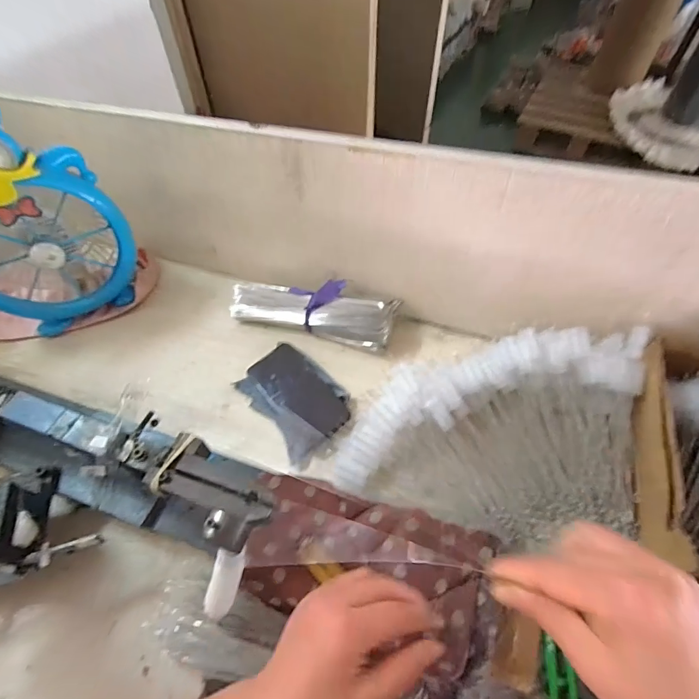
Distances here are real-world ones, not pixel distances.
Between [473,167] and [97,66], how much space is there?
0.908 m

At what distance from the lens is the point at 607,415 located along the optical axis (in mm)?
480

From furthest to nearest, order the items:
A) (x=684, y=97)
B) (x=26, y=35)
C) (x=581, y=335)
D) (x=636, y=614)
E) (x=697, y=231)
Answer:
(x=684, y=97)
(x=26, y=35)
(x=581, y=335)
(x=697, y=231)
(x=636, y=614)

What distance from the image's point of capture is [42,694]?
0.384 m

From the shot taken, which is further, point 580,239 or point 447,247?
point 447,247

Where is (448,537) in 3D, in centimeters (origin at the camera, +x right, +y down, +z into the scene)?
(10.0, 19.0, 39.6)

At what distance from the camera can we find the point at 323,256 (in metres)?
0.619

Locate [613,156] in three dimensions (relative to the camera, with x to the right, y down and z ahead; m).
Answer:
(1.480, -1.081, 2.201)

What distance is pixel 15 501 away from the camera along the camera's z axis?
1.269 feet

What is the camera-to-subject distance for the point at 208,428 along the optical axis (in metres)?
0.546

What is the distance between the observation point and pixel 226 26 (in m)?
1.372

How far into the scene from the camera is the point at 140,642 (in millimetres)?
405

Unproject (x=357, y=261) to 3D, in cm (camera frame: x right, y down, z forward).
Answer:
(1.2, -13.4, 59.7)

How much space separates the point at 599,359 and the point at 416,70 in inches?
84.75

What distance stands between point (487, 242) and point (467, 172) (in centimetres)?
9.2

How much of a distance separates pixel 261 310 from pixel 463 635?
0.494 metres

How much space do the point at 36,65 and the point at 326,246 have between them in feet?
2.346

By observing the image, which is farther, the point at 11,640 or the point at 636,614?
the point at 11,640

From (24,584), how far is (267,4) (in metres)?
1.694

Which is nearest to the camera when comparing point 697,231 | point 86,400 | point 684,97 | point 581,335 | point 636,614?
point 636,614

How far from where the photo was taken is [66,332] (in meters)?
0.656

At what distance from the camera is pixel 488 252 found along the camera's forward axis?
0.503m

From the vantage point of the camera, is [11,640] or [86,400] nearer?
[11,640]
